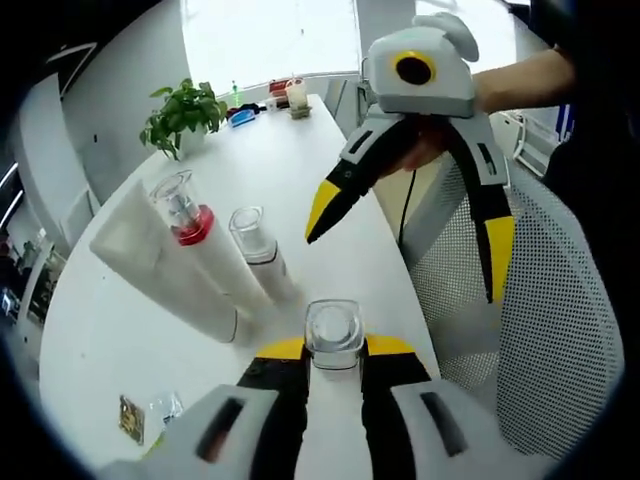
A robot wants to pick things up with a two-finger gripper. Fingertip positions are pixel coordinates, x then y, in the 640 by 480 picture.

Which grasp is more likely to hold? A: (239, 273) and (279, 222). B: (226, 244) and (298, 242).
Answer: A

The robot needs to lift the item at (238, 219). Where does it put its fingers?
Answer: [[245, 272], [267, 221]]

